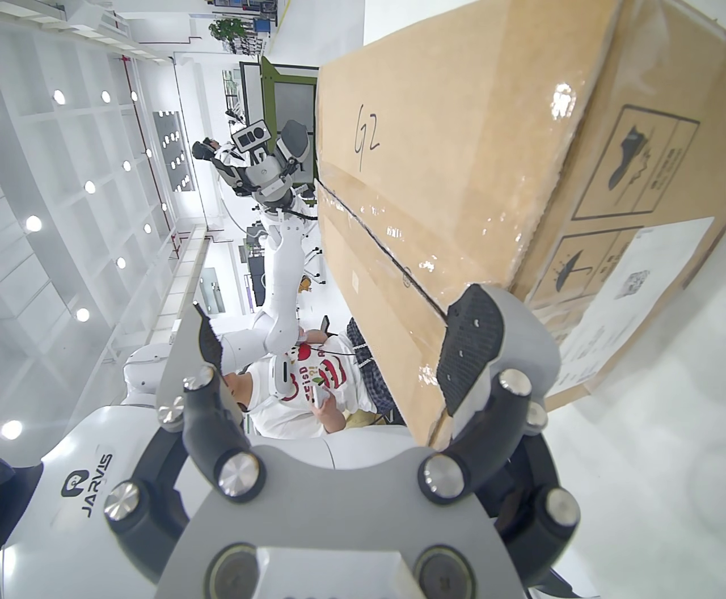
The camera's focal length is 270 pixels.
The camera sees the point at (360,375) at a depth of 100 cm.
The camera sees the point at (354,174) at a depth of 22 cm.
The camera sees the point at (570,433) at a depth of 24 cm.
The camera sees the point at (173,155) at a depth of 570 cm.
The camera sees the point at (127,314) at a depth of 470 cm.
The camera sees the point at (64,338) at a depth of 363 cm.
